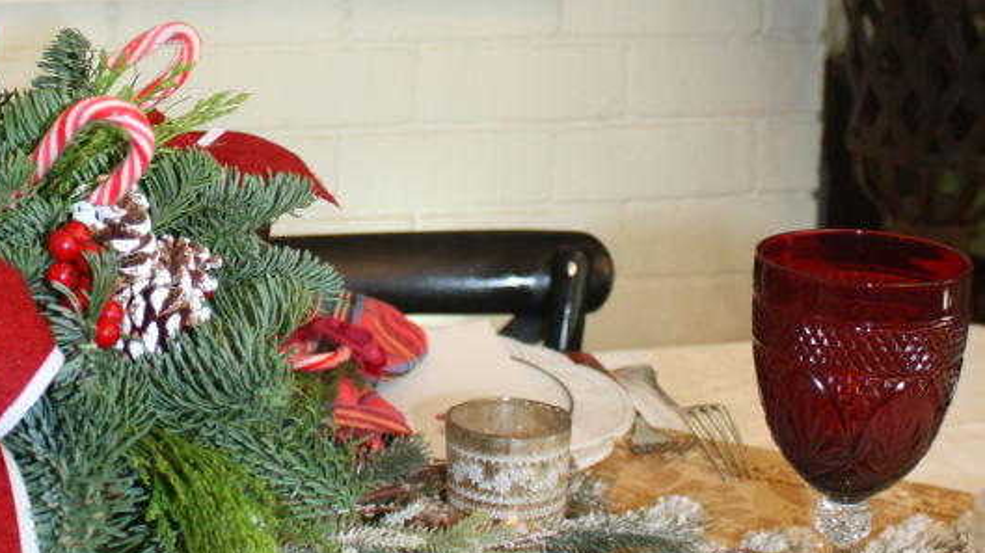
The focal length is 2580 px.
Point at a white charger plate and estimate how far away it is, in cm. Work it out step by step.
Pixel: (509, 378)
Opposite edges: (386, 380), (632, 410)
Apparent size = √((632 − 386)² + (410 − 380)²) = 248 px
Physical size ≈ 13.8 cm
Distance = focal length × physical size ÷ apparent size = 2580 × 13.8 ÷ 248 = 143.6 cm
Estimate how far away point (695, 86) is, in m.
2.788
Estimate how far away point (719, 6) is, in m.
2.762
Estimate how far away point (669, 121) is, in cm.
278.8
